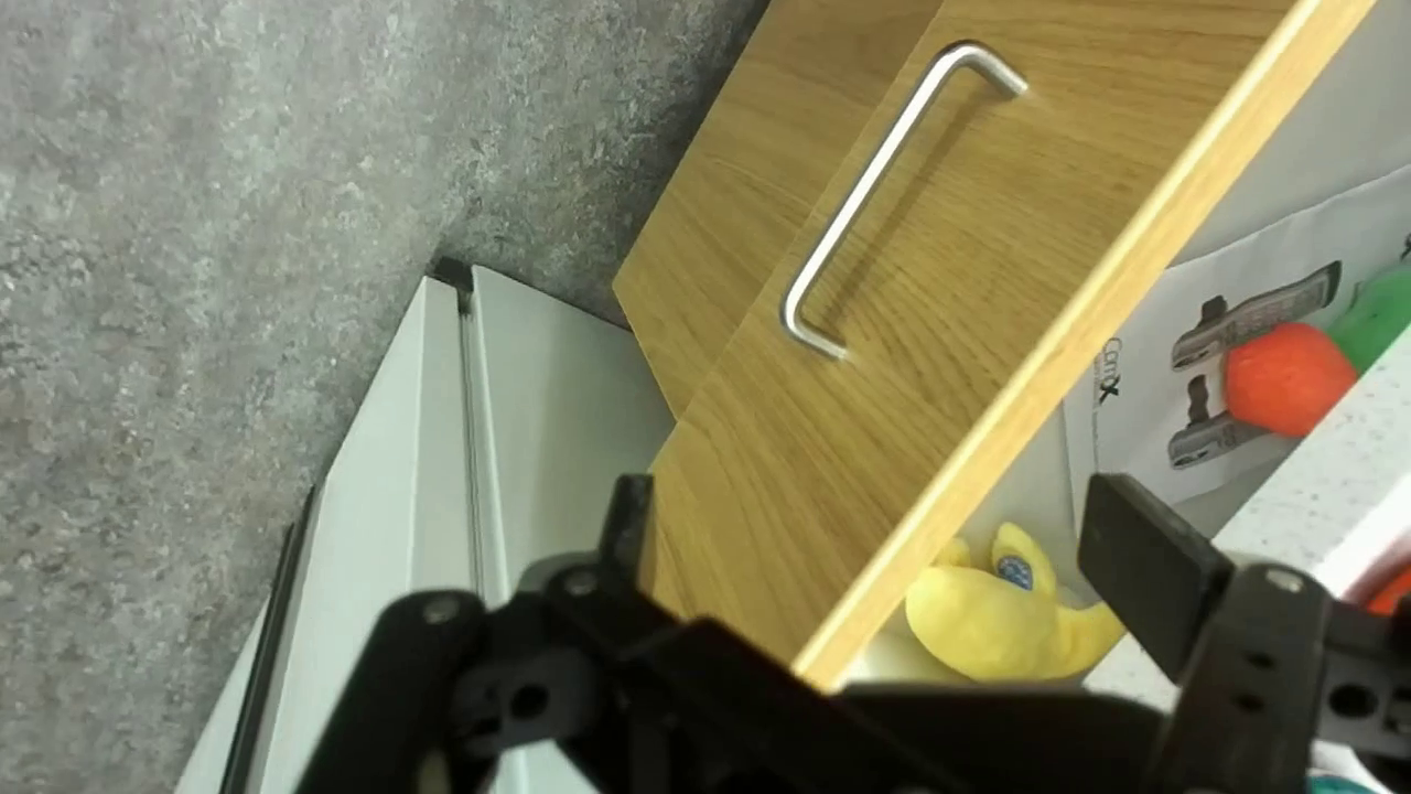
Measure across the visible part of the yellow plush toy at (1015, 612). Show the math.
True size ≈ 7.0 cm
Edge pixels: (959, 674), (1054, 570)
Size in pixels = √((1054 − 959)² + (674 − 570)²) = 141 px
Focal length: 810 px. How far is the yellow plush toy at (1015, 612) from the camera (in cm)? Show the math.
Distance from the camera = focal length × true size / size in pixels = 810 × 7.0 / 141 = 40.2 cm
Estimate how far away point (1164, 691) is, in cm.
23.9
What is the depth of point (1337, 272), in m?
0.38
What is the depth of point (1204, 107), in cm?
19.4
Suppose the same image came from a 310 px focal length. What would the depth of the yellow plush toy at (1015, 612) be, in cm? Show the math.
Distance from the camera = focal length × true size / size in pixels = 310 × 7.0 / 141 = 15.4 cm
